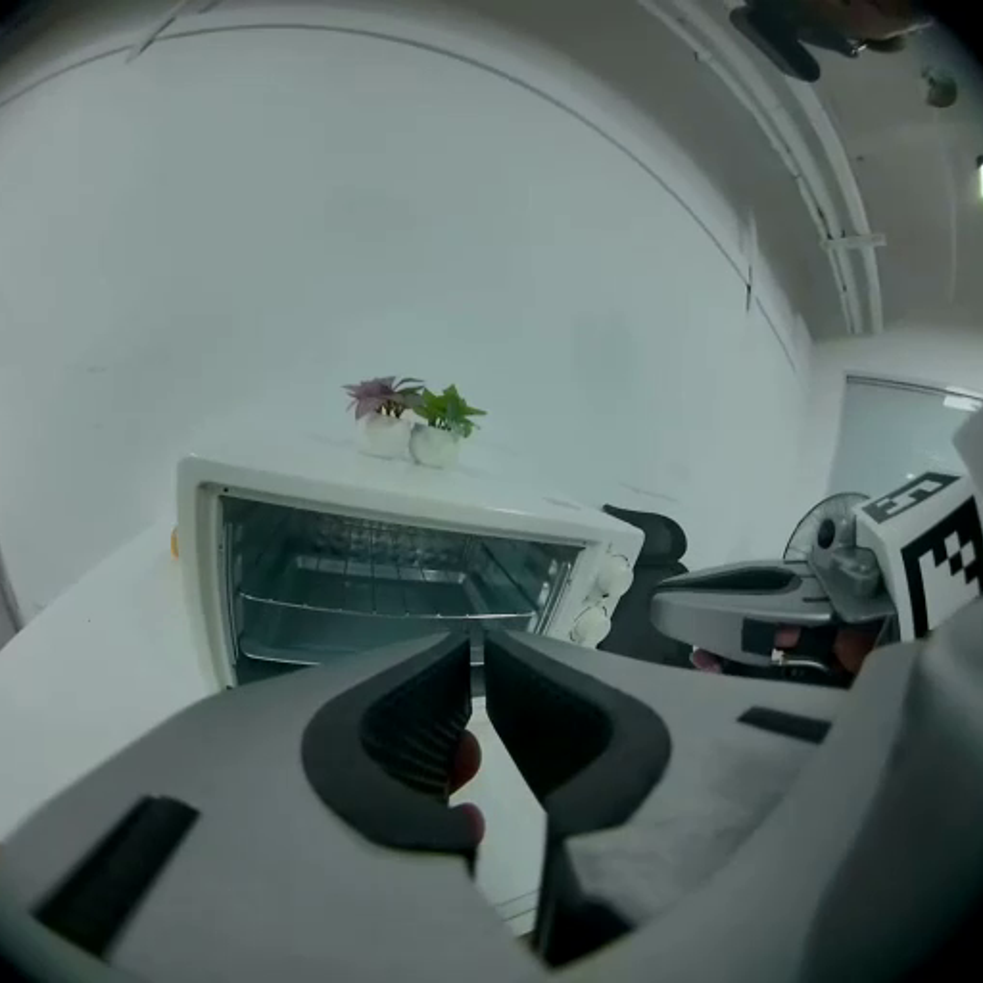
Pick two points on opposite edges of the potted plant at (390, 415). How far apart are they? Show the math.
Physical span ≈ 8.2 cm
Edge pixels: (381, 376), (399, 455)
Span in pixels = √((399 − 381)² + (455 − 376)²) = 81 px
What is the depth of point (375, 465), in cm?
25.6
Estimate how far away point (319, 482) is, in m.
0.173
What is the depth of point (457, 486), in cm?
26.5
